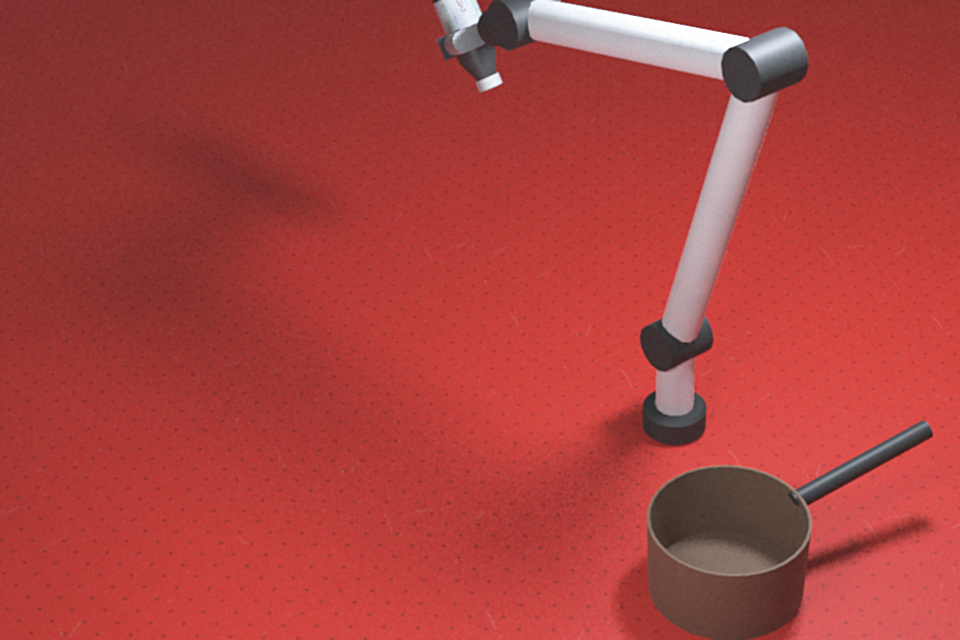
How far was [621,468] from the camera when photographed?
84.01 inches

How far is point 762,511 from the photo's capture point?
200.2cm

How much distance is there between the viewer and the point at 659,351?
2.10 metres

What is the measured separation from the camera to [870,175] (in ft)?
8.61

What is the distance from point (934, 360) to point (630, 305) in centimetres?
38.9

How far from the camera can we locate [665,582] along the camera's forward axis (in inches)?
75.09

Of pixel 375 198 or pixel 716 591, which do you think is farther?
pixel 375 198

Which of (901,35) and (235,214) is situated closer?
(235,214)

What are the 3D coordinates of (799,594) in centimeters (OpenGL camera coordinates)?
(33.3, -28.6, -192.5)

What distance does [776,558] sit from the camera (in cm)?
199.8

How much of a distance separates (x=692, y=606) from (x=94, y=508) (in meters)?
0.70

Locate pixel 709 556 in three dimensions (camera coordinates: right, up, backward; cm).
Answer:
(24.9, -25.6, -200.5)

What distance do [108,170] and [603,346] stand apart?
0.84m

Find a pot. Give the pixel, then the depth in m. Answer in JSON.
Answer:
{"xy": [742, 540], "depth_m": 2.023}

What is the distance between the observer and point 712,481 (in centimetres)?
199.6

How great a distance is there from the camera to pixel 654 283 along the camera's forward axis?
7.972ft

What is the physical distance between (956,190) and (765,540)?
78.7 centimetres
